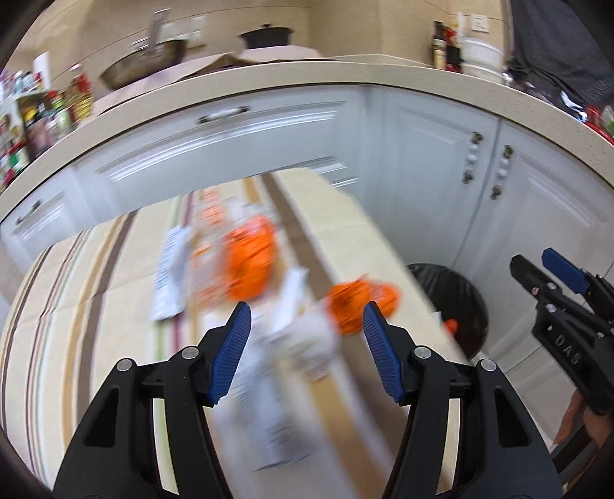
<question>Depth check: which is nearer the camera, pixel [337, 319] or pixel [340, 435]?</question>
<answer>pixel [340, 435]</answer>
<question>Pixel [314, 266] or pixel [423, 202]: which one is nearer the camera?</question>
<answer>pixel [314, 266]</answer>
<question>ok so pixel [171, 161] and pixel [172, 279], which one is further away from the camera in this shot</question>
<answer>pixel [171, 161]</answer>
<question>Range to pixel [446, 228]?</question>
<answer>0.547 metres</answer>
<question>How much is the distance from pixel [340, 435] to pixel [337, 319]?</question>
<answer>0.095 metres</answer>
